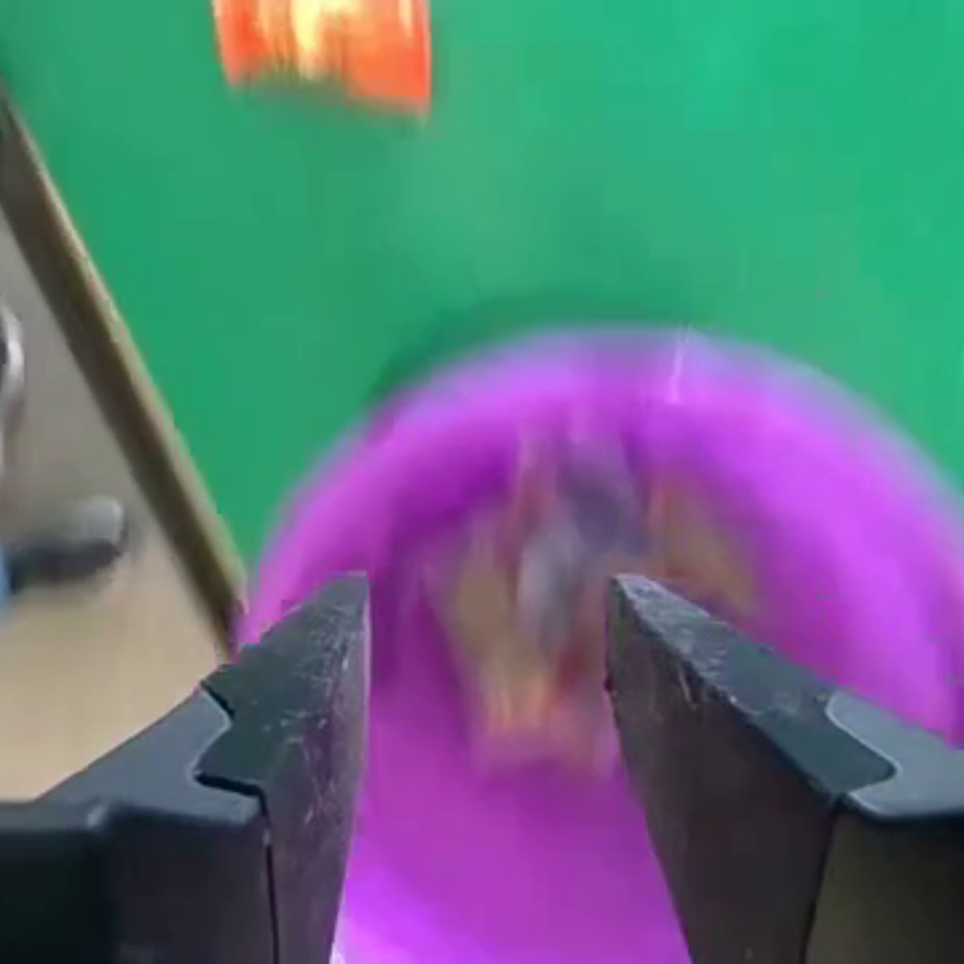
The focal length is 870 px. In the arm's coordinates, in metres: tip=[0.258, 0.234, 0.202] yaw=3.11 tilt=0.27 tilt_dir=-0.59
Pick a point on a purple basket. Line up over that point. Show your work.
Purple basket: at (504, 874)
Going straight down, the gripper lands at: (585, 423)
Offset right in the image ≈ -0.013 m
Offset up in the image ≈ -0.115 m
Image right, in the arm's axes = (cos(yaw), sin(yaw)) = (cos(3.11), sin(3.11)) = (-1.000, 0.032)
Image up, in the arm's axes = (-sin(yaw), cos(yaw)) = (-0.032, -1.000)
Move = offset right × image right + offset up × image up = -0.013 × (-1.000, 0.032) + (-0.115) × (-0.032, -1.000) = (0.017, 0.115) m
Goal = tip + move = (0.258, 0.234) + (0.017, 0.115) = (0.275, 0.349) m
Length of the move = √(0.017² + 0.115²) = 0.116 m
Lined up to begin with (within 0.02 m)? 0.116 ≥ 0.02, so no
